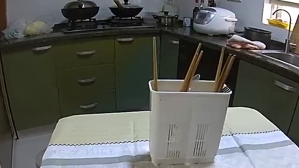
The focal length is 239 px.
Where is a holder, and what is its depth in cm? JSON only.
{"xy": [187, 126], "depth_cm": 42.5}
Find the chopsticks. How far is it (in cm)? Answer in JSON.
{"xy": [193, 71], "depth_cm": 43.3}
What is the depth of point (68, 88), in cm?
176.0
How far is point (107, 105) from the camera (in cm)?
198.1
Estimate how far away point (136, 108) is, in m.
2.131
